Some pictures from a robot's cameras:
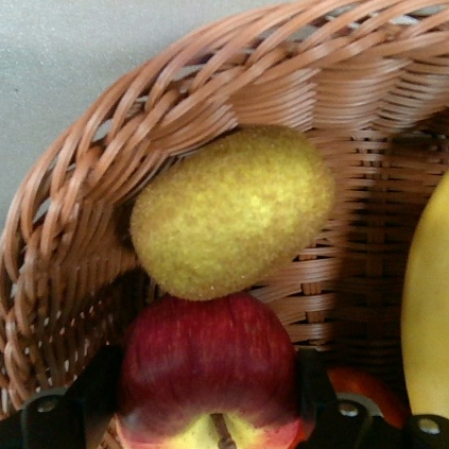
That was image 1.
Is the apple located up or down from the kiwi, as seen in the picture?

down

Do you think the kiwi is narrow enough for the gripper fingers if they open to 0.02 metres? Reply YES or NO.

NO

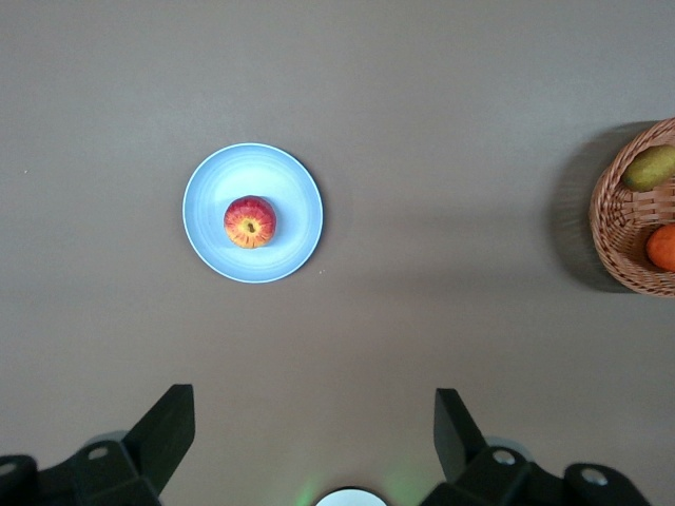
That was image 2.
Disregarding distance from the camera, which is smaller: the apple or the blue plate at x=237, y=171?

the apple

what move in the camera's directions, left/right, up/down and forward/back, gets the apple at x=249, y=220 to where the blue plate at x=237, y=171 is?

0.027 metres left / 0.075 metres up / 0.045 metres forward

